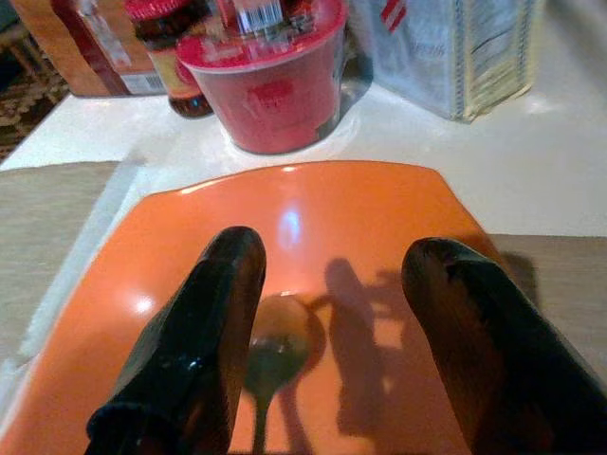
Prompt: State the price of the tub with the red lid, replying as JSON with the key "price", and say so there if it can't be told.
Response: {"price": "can't tell from the photo"}

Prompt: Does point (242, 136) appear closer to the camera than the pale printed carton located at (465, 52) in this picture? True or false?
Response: False.

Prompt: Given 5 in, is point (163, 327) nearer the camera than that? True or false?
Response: True.

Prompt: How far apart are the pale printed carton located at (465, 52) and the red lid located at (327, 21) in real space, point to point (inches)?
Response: 3.6 in.

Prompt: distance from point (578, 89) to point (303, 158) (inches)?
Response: 7.9 in.

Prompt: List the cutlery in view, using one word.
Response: Spoon

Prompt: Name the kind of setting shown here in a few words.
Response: An indoor tabletop

